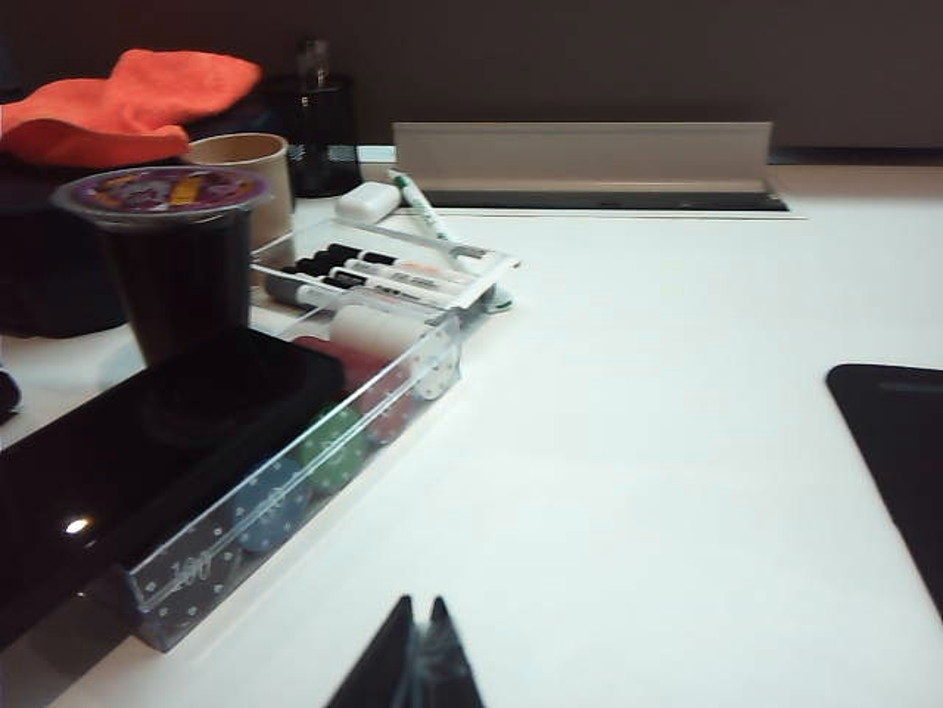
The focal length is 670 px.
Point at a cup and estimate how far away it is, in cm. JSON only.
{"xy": [171, 224], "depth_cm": 28.7}
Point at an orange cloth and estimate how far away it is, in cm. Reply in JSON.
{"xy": [123, 118], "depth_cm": 46.4}
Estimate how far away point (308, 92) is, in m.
0.59
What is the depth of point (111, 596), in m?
0.23
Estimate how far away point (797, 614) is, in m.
0.24
